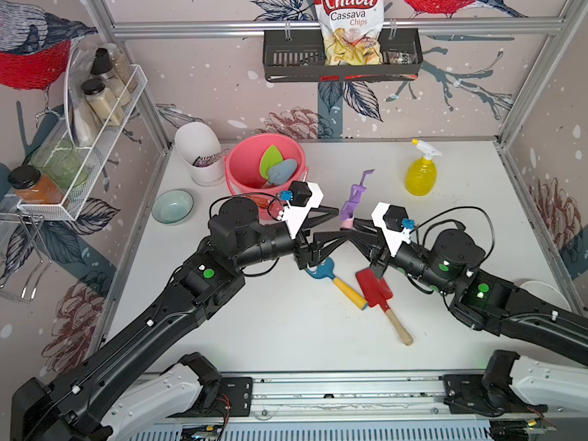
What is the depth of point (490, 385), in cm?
66.4
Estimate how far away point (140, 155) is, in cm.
114.6
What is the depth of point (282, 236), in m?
0.578
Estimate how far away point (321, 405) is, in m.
0.739
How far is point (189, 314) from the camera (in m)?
0.483
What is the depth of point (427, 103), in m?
1.194
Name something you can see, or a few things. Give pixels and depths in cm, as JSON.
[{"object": "yellow spray bottle", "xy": [422, 173], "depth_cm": 102.1}, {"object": "small green ceramic bowl", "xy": [168, 206], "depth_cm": 102.9}, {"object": "white paper cup", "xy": [198, 144], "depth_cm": 105.0}, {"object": "red cassava chips bag", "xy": [349, 1], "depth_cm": 81.5}, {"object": "orange spice jar black lid", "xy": [29, 184], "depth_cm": 59.9}, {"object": "aluminium base rail", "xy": [350, 409], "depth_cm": 73.6}]
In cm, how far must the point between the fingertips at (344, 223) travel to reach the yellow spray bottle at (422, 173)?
46.8
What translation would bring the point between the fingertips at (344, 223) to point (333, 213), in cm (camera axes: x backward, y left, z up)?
-1.7, 1.9, 1.5
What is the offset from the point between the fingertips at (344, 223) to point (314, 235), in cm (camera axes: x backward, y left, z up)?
6.6, 5.2, -1.0
